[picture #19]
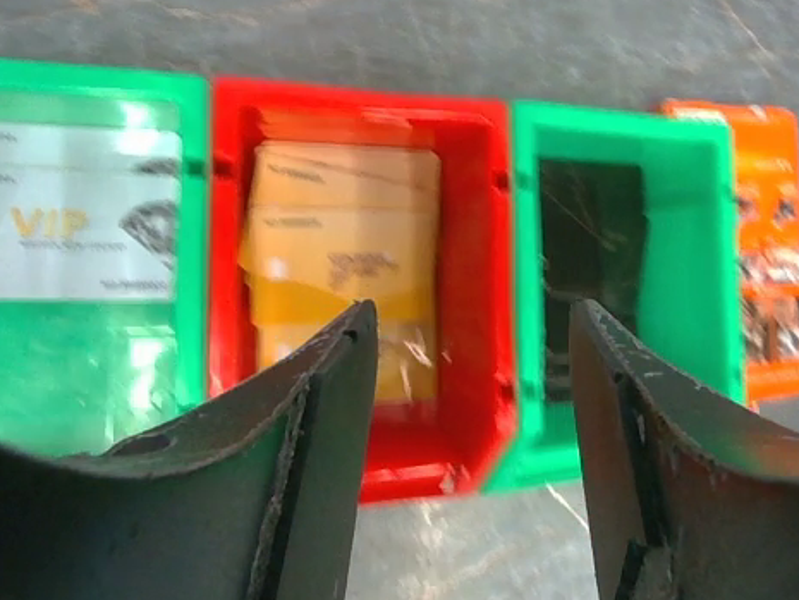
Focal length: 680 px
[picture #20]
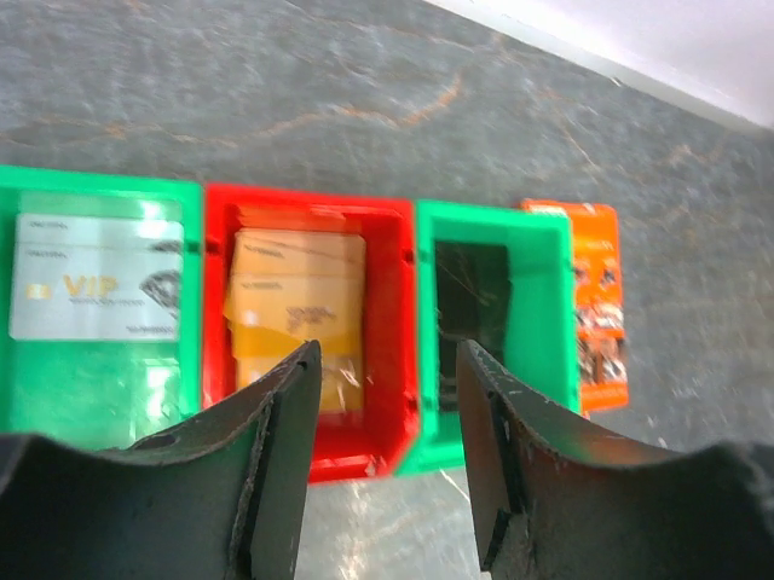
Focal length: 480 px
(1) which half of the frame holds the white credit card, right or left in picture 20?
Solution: left
